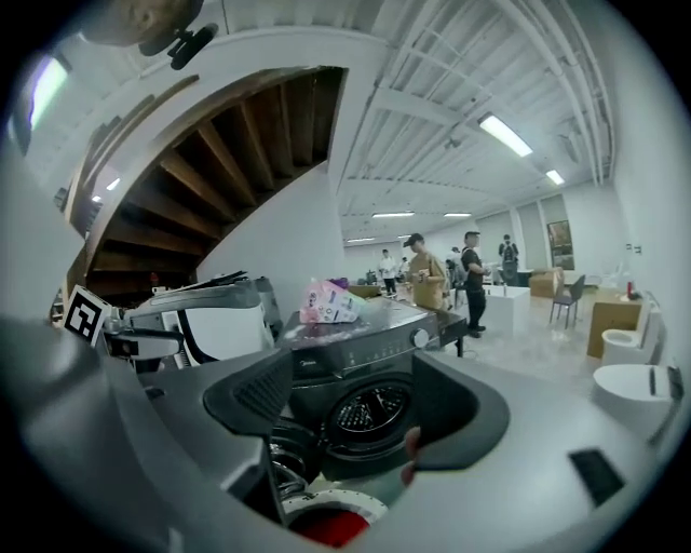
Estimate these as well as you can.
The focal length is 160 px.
**What's the 3D distance the spot at (222, 278) to the stair underside located at (215, 174)?
1: 19 centimeters
2: 191 centimeters
3: 89 centimeters
4: 41 centimeters**
3

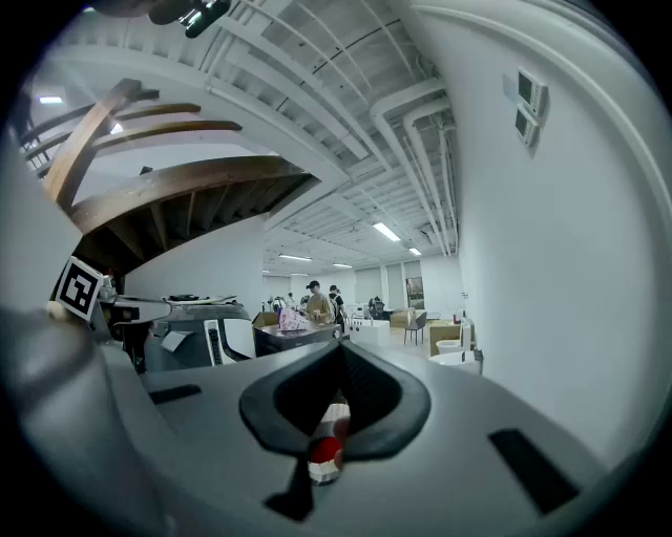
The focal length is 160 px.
**What's the 3D distance the spot at (439, 208) to the spot at (333, 157)?
1: 83 centimeters
2: 163 centimeters
3: 21 centimeters
4: 42 centimeters**
2

